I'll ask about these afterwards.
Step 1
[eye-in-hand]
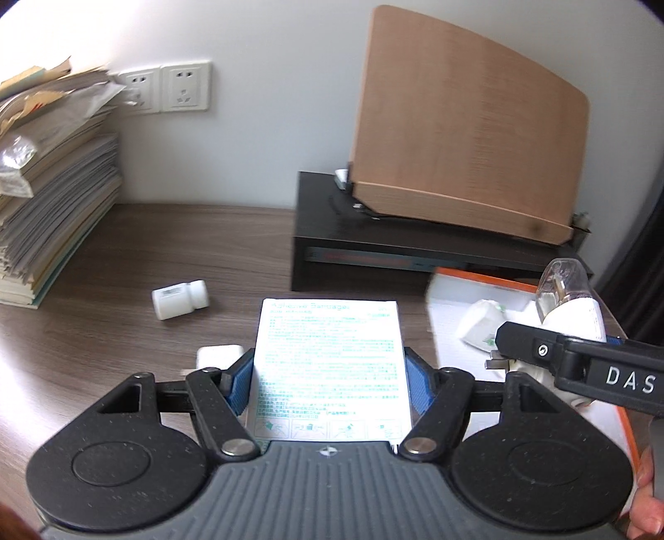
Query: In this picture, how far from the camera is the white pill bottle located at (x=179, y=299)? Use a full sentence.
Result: The photo places the white pill bottle located at (x=179, y=299) at a depth of 0.287 meters.
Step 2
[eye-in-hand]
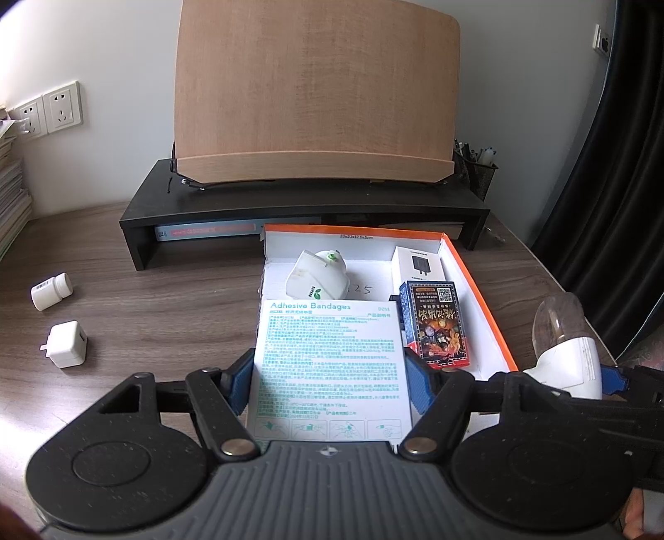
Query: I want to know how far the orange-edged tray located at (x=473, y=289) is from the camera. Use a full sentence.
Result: In camera coordinates, the orange-edged tray located at (x=473, y=289) has a depth of 0.304 meters.
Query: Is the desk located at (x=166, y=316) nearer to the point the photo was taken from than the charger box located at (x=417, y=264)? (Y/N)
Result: Y
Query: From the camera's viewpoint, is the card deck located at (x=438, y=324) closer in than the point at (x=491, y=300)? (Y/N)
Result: Y
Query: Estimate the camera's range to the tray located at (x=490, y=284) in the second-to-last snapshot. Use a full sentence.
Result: Relative to the camera, the tray located at (x=490, y=284) in the second-to-last snapshot sits at a depth of 0.361 meters.
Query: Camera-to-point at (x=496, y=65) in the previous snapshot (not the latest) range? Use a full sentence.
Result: Looking through the camera, the point at (x=496, y=65) in the previous snapshot (not the latest) is about 0.290 meters away.
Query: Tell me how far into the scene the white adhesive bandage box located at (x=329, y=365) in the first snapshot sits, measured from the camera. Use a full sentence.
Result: The range from the camera to the white adhesive bandage box located at (x=329, y=365) in the first snapshot is 0.127 meters.
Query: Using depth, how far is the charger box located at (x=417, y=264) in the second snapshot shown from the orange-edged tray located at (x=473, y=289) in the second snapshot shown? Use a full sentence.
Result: The straight-line distance between the charger box located at (x=417, y=264) in the second snapshot shown and the orange-edged tray located at (x=473, y=289) in the second snapshot shown is 0.074 meters.
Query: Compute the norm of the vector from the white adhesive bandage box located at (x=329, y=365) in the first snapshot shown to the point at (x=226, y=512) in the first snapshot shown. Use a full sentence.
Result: The estimated distance from the point at (x=226, y=512) in the first snapshot shown to the white adhesive bandage box located at (x=329, y=365) in the first snapshot shown is 0.088 meters.
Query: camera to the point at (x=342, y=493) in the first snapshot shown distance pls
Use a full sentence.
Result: By my estimate, the point at (x=342, y=493) in the first snapshot shown is 0.048 meters from the camera.
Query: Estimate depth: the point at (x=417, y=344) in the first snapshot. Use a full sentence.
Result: The camera is separated from the point at (x=417, y=344) in the first snapshot by 0.325 meters.
